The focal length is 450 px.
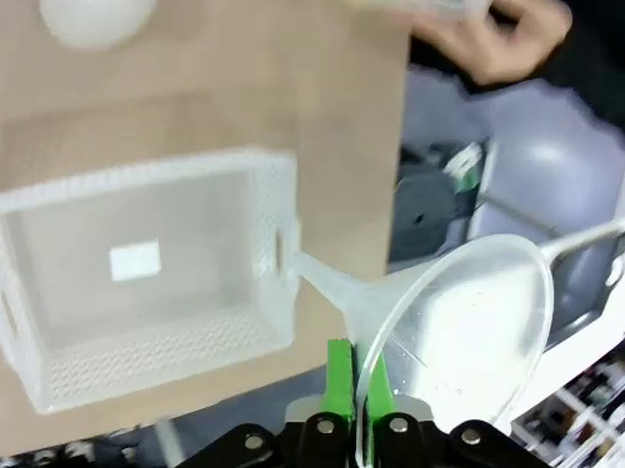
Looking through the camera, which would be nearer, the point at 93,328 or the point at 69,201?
the point at 69,201

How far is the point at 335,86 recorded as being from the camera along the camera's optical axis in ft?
1.543

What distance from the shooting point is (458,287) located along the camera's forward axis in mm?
171

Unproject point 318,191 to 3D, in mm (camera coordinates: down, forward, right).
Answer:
(-49, 516, 6)

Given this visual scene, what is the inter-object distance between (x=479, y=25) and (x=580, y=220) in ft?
8.732

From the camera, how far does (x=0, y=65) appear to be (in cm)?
30.6

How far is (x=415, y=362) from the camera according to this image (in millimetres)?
178

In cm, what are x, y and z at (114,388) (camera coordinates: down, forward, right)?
(15.1, 40.4, -19.9)

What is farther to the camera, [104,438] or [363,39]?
[104,438]

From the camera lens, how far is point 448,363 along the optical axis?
176mm

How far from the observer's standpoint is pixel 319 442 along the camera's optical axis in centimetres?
9.6

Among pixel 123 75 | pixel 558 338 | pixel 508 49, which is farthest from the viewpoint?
pixel 558 338

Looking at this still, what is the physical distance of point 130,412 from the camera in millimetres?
511

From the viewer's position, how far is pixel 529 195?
209.5cm

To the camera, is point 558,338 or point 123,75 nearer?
point 123,75

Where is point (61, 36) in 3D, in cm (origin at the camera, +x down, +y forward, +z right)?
(-17.1, 32.2, -21.6)

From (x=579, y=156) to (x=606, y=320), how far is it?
4.369 feet

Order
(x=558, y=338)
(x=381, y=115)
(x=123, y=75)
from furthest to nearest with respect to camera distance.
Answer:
(x=558, y=338) > (x=381, y=115) > (x=123, y=75)

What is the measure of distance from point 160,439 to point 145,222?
148.1cm

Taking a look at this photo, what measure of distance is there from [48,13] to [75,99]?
84 mm

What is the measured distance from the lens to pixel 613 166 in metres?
2.444

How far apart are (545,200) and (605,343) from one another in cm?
104.8

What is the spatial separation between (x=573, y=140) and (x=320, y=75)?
2183 millimetres
